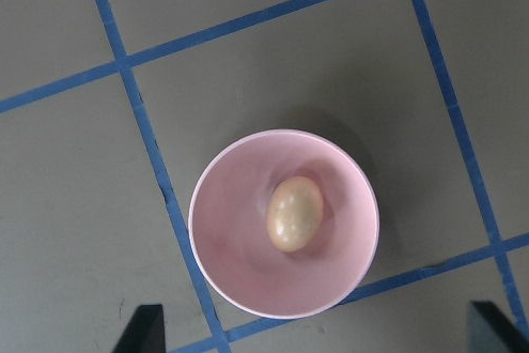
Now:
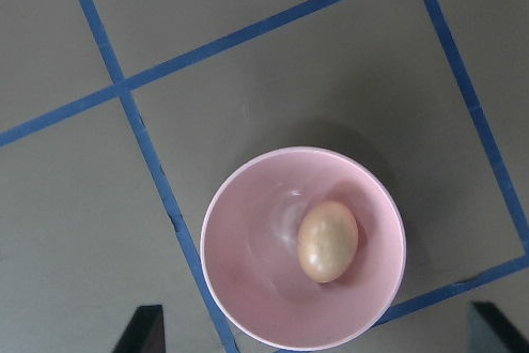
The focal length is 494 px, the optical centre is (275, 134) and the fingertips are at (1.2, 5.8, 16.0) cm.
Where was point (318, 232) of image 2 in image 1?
[286, 205]
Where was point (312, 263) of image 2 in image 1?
[279, 234]
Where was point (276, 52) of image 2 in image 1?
[271, 41]
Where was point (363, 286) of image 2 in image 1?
[334, 260]
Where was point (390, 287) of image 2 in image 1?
[359, 262]
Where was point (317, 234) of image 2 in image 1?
[285, 207]
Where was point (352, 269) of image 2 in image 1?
[317, 241]
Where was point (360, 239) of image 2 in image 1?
[325, 213]
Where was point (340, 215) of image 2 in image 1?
[307, 190]
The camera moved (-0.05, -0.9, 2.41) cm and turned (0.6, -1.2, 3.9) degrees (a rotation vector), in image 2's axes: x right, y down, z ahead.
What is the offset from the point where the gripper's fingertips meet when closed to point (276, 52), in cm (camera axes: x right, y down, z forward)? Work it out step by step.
Same point in image 1: (271, 41)
Lens distortion: small
Without the rotation = (271, 41) rotated by (-0.6, 1.2, -3.9) degrees = (275, 46)
Disparity in y = 46 - 52 = -6 px, too small to triangulate
Estimated depth ~ 37.2 cm
Right of the camera = (x - centre x) * depth / focal length = (276 - 275) * 37.2 / 494 = 0.1 cm
Down from the camera = (y - centre y) * depth / focal length = (52 - 134) * 37.2 / 494 = -6.2 cm
Offset = (right, down, depth) - fingertips = (0.1, -6.2, 37.2) - (1.2, 5.8, 16.0) = (-1.1, -12.0, 21.2) cm
Between the fingers? no
